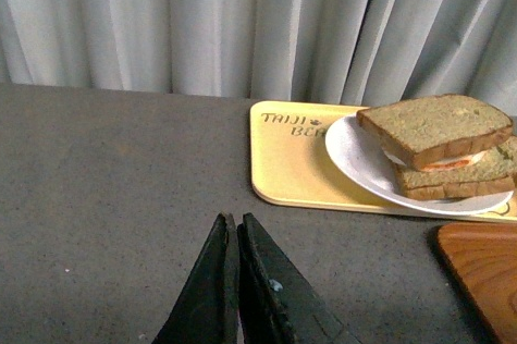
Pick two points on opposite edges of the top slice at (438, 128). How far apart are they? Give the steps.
Actual size ~ 13.7 cm
Endpoints: (380, 141), (505, 114)
Size in pixels = sqrt((505 - 380)**2 + (141 - 114)**2) = 128 px
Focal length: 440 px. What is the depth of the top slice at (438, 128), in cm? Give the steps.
Depth = focal length * actual size / size in pixels = 440 * 13.7 / 128 = 47.1 cm
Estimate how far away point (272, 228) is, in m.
0.449
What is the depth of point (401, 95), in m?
0.661
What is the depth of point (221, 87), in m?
0.703
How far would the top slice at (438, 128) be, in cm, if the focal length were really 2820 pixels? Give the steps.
Depth = focal length * actual size / size in pixels = 2820 * 13.7 / 128 = 301.8 cm
